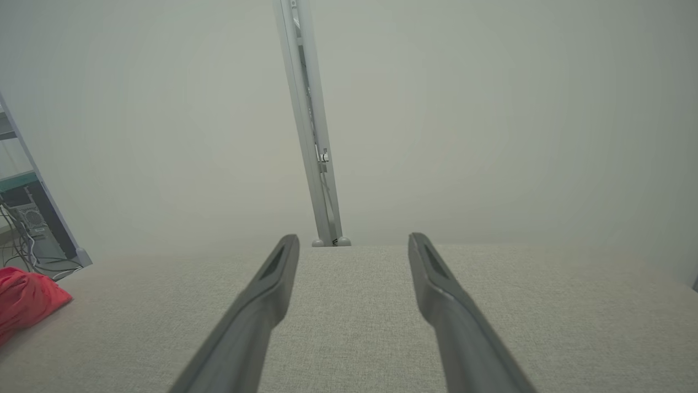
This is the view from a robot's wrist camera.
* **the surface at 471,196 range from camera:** 25.1 in.
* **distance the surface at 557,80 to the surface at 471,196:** 10.9 in.
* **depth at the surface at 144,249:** 35.2 in.
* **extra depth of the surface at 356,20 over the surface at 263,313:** 20.1 in.
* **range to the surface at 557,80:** 21.0 in.
